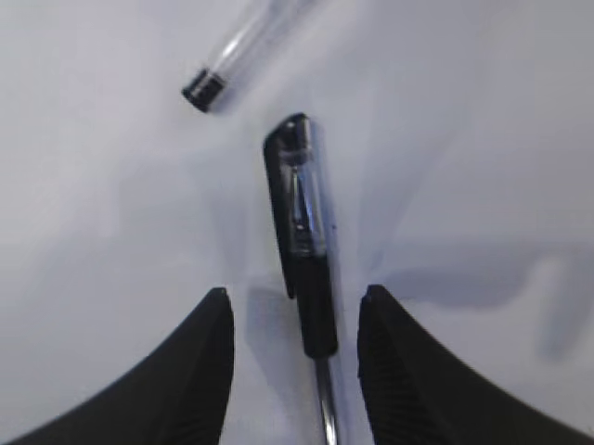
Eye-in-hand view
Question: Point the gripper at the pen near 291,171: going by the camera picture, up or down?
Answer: Up.

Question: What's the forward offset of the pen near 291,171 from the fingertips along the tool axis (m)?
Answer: 0.013 meters.

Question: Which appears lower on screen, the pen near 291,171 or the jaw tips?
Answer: The jaw tips.

